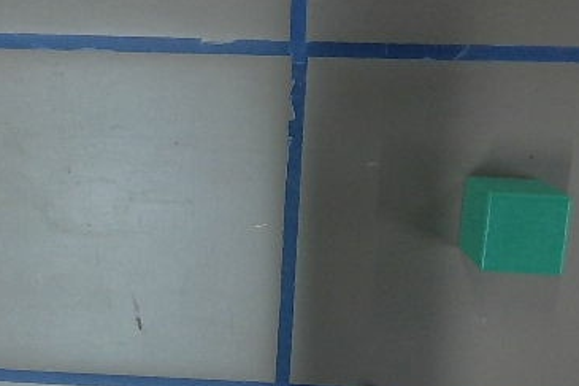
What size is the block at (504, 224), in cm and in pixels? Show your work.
Actual span: about 6.1 cm
Opposite edges: (462, 222), (567, 229)
Apparent span = sqrt((567 - 462)^2 + (229 - 222)^2) = 105 px
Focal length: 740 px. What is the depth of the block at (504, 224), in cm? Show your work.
Depth = focal length * actual span / apparent span = 740 * 6.1 / 105 = 43.0 cm
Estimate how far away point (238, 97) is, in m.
0.48
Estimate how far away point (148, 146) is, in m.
0.49
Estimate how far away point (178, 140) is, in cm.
49.1
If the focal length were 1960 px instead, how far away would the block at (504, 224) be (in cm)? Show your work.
Depth = focal length * actual span / apparent span = 1960 * 6.1 / 105 = 113.9 cm
